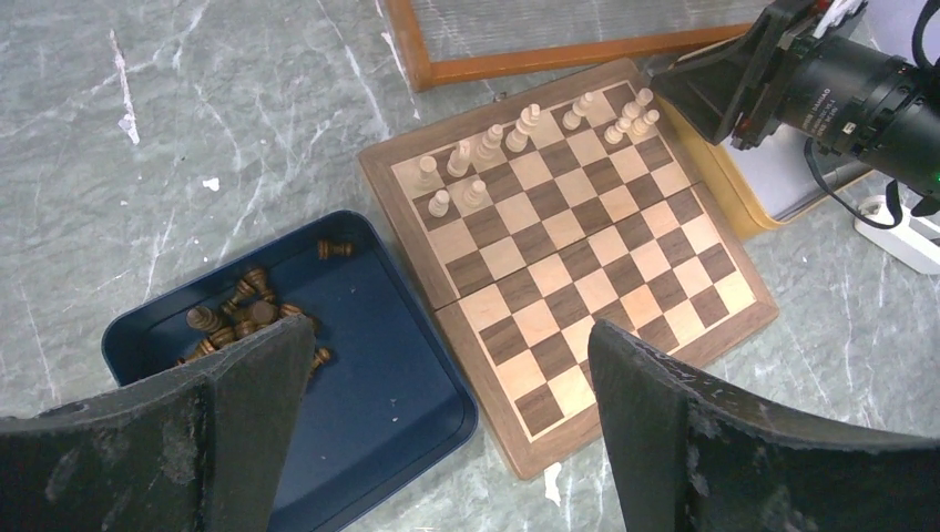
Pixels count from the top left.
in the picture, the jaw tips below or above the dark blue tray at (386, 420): above
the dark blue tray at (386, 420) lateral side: left
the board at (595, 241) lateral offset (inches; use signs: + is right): +4
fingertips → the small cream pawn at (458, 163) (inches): 10
